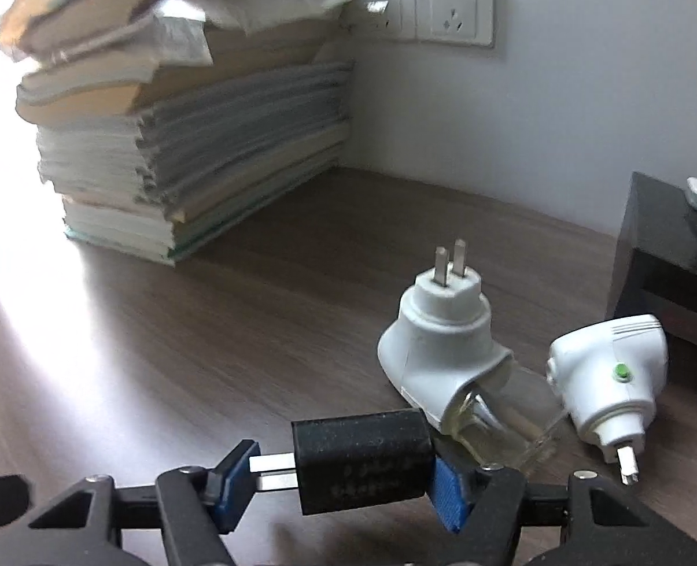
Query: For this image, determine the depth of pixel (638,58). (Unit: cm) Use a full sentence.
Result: Along the camera's viewing axis, pixel (638,58) is 29.3 cm out.
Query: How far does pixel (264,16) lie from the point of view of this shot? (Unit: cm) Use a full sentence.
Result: Pixel (264,16) appears at a camera distance of 27.7 cm.
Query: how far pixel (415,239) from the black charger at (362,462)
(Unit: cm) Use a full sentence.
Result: The vector from pixel (415,239) to the black charger at (362,462) has a length of 27.0 cm.
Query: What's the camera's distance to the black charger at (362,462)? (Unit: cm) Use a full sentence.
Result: The black charger at (362,462) sits 10.9 cm from the camera.
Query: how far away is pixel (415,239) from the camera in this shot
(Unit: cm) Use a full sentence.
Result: Looking through the camera, pixel (415,239) is about 36.0 cm away.
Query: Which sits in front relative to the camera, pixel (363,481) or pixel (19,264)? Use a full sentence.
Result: Comparing pixel (363,481) with pixel (19,264), the nearer to the camera is pixel (363,481).
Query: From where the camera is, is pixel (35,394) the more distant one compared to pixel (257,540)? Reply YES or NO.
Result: YES.
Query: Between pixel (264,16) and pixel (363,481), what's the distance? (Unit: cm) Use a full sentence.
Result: Going straight from pixel (264,16) to pixel (363,481) covers 31.5 cm.
